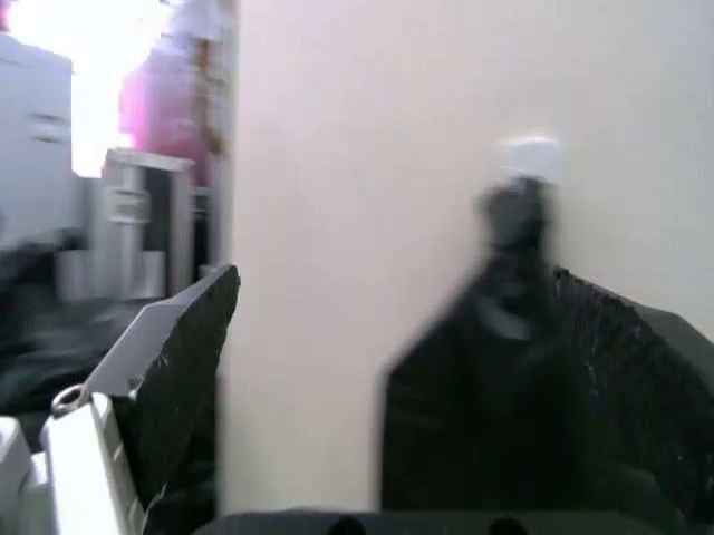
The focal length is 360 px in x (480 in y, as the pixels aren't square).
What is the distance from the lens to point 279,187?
640 millimetres

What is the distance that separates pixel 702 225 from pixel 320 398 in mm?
453

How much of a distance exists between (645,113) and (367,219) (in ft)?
0.99

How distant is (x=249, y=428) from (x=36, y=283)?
0.62 meters

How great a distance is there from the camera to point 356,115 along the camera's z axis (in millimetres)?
516

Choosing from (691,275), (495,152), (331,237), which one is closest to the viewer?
(691,275)

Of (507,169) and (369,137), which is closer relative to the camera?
(507,169)

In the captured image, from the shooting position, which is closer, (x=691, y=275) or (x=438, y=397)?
(x=691, y=275)

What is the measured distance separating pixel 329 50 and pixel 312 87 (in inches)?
2.00

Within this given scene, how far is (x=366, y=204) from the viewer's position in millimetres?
499

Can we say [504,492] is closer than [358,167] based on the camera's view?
Yes

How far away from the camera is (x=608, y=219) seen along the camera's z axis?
0.31 metres

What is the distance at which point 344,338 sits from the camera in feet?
1.71

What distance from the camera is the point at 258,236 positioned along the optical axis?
0.68m

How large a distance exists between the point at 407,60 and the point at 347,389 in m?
0.34

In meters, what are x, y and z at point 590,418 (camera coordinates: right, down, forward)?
(0.200, 0.094, 0.300)

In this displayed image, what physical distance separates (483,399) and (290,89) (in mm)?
482

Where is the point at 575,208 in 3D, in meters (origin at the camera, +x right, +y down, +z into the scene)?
(0.202, -0.041, 0.326)

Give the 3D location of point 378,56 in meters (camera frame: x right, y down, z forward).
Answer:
(0.035, -0.216, 0.488)

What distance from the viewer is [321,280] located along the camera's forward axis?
55.7cm

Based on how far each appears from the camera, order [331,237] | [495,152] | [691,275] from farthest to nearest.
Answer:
[331,237] → [495,152] → [691,275]

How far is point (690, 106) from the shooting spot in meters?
0.27

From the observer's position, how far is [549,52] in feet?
1.12
